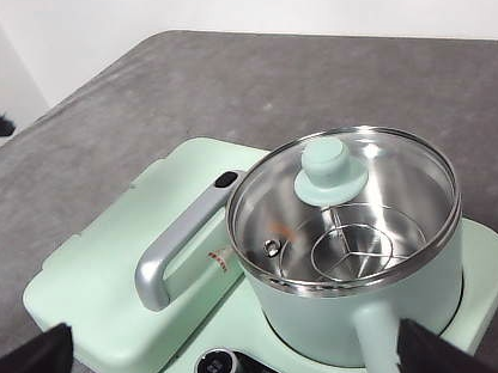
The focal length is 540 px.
> Teleop check — nudging the hand 40 cm forward, would it still be short of the matt mint-green plastic-looking knob? Yes or no?
no
> In the photo, does the matt mint-green plastic-looking knob appear to the left of the hand? Yes or no?
no
